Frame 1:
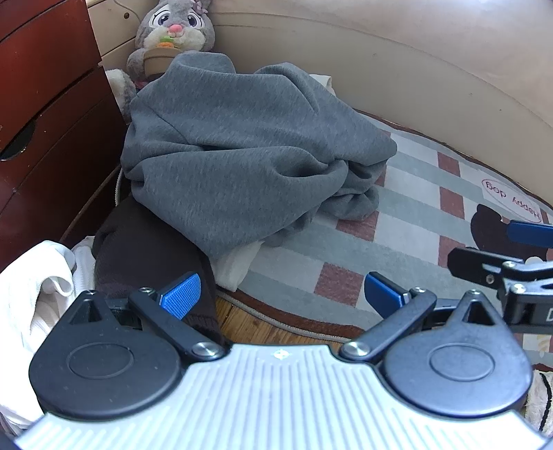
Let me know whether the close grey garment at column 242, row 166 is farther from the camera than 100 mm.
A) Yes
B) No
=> A
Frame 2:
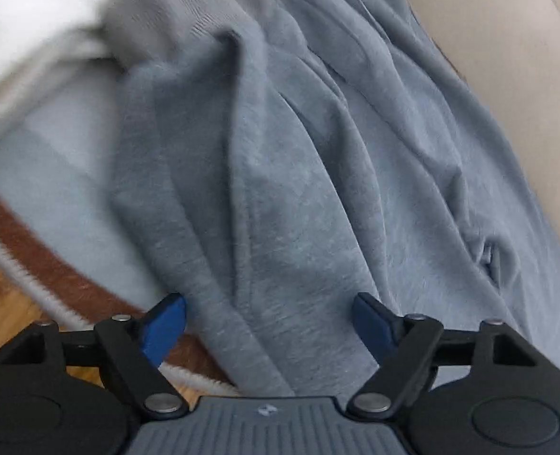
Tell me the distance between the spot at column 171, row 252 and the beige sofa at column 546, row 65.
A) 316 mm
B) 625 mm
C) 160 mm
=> B
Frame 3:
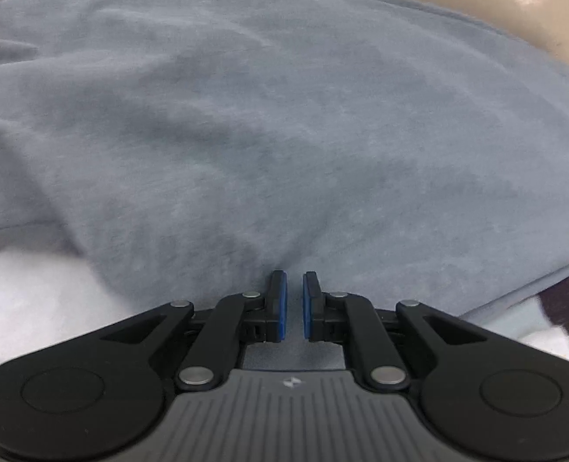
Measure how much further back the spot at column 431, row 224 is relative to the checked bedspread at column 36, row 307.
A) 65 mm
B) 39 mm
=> A
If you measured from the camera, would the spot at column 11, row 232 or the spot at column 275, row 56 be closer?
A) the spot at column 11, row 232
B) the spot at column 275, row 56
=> A
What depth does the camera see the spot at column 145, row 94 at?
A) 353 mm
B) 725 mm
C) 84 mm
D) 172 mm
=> D
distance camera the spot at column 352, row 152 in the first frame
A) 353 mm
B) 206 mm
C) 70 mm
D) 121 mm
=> A
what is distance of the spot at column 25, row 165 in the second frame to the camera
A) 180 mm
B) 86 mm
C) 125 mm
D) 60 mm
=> C
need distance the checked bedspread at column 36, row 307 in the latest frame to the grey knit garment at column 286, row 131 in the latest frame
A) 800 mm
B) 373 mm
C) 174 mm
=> C
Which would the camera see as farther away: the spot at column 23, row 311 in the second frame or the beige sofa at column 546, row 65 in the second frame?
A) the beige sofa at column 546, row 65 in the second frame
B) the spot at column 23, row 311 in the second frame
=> A
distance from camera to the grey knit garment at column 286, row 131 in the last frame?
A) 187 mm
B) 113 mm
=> A
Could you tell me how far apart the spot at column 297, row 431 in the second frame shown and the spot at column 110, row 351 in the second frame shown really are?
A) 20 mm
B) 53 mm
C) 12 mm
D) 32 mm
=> B
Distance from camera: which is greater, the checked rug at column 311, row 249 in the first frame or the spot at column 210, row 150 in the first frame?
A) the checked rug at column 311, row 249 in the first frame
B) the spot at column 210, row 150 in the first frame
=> A
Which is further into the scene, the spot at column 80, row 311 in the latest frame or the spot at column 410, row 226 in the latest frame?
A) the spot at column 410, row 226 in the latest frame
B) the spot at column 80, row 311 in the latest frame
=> A
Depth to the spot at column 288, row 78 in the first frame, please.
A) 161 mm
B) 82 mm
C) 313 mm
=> C
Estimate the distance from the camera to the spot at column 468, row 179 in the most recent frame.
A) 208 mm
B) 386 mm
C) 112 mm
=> A
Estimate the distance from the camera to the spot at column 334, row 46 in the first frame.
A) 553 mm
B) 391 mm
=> A
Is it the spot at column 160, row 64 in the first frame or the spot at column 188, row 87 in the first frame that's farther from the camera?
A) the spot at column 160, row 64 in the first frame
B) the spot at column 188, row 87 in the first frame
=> A
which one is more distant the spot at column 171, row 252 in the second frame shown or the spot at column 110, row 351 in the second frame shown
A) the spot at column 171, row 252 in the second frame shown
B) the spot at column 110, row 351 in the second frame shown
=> A
